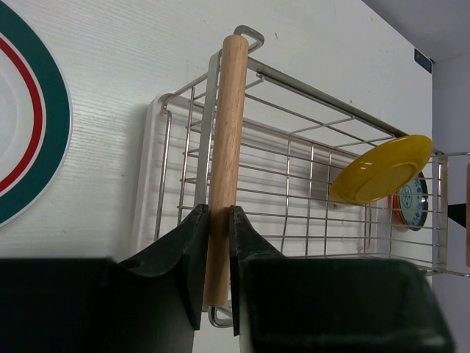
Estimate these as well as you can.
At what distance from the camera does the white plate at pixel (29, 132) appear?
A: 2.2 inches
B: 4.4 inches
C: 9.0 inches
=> C
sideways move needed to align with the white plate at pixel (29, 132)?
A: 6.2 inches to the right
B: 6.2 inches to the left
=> B
